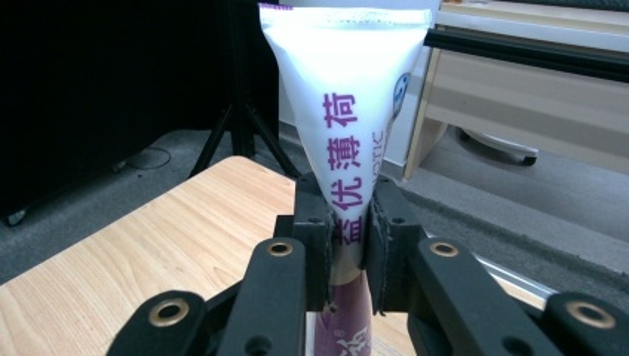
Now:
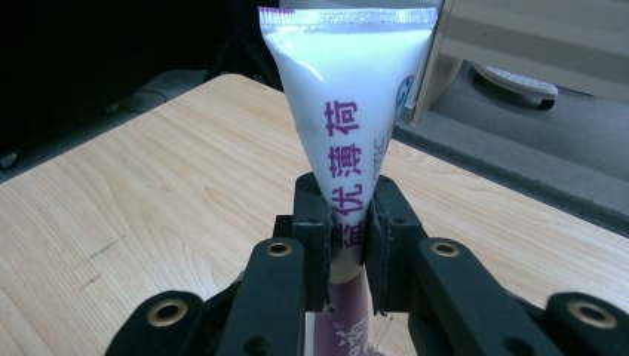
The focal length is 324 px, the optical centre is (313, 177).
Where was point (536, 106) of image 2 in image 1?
[519, 162]
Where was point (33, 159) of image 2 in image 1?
[40, 215]
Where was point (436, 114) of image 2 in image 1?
[427, 171]
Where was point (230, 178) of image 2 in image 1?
[235, 259]
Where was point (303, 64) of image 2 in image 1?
moved
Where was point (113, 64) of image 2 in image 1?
[124, 126]
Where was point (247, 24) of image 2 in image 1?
[248, 90]
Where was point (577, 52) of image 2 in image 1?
[547, 120]
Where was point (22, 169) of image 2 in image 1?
[29, 226]
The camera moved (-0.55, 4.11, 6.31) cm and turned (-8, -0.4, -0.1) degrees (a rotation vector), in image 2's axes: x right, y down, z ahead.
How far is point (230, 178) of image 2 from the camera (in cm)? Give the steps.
Same point in image 1: (235, 259)
Lens distortion: small
With the camera's turn undone = (235, 259) rotated by (8, 0.4, 0.1) degrees = (239, 212)
Parallax in y = 212 − 178 = 34 px
Pixels from centre = 212 − 177 = 35 px
Depth = (focal length × move down − pixels from centre × move ahead) ÷ parallax = (324 × 4.11 − 35 × 6.31) ÷ 34 = (1331.64 − 220.85) ÷ 34 = 1110.79 ÷ 34 = 32.7 cm
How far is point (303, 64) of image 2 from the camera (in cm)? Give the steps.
Same point in image 1: it moved, so can't triangulate
Depth ≈ 7.3 cm
